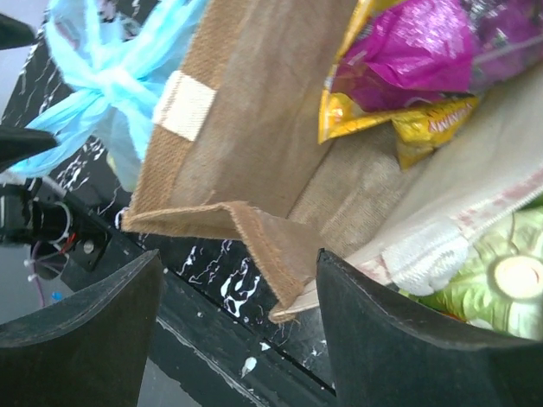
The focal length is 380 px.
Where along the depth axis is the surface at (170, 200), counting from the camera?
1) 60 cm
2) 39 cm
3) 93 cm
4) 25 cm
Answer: 4) 25 cm
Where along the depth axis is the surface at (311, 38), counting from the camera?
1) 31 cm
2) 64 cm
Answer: 1) 31 cm
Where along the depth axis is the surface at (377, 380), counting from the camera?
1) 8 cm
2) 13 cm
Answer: 1) 8 cm
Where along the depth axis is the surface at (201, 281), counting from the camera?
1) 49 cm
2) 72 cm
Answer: 1) 49 cm
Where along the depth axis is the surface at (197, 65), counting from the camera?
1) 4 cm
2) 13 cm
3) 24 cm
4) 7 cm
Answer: 3) 24 cm
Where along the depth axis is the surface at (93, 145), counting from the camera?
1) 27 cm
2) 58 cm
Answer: 2) 58 cm
